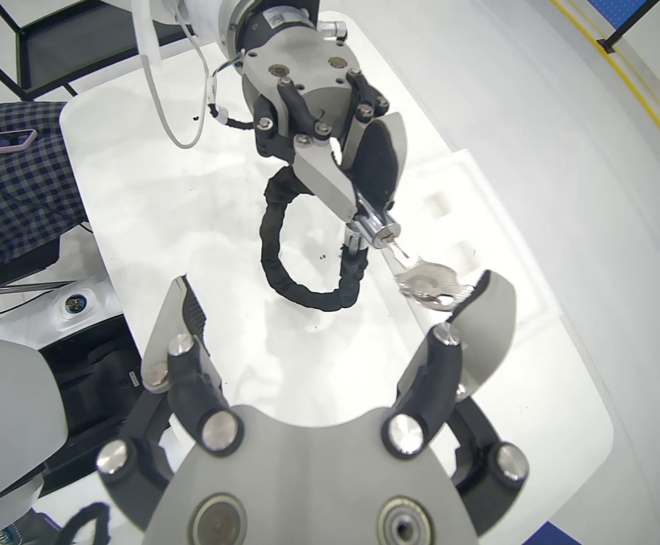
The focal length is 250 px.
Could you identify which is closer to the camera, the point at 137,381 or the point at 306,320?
the point at 306,320

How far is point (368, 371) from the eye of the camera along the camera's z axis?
35.7 cm

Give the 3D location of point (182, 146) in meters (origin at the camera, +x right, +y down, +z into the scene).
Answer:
(-0.225, -0.192, 0.393)

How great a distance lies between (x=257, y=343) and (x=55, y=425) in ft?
0.86

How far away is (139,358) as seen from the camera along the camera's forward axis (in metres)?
0.62

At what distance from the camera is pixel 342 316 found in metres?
0.37

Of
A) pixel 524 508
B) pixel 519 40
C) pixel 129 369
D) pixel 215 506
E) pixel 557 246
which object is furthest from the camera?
pixel 519 40

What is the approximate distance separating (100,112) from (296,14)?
17.60 inches

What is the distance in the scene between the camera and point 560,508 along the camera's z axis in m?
0.34

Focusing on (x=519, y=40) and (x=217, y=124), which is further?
(x=519, y=40)

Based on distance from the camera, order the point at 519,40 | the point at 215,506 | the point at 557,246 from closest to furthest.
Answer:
1. the point at 215,506
2. the point at 557,246
3. the point at 519,40

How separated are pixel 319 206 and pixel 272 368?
0.25m

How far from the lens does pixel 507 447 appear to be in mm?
63

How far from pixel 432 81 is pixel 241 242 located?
1.51 meters

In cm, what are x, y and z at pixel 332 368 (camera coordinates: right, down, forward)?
(1.6, 14.9, 35.4)

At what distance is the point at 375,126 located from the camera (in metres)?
0.12

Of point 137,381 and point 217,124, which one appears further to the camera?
point 137,381

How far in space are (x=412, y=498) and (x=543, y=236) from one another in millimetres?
1525

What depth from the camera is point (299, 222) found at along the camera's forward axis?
0.39 metres

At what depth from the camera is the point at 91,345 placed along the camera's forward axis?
59.3 centimetres

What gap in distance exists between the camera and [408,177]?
0.38 m

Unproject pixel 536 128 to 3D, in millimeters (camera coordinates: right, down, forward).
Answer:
(1221, -774, 1286)

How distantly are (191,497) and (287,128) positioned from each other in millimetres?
159
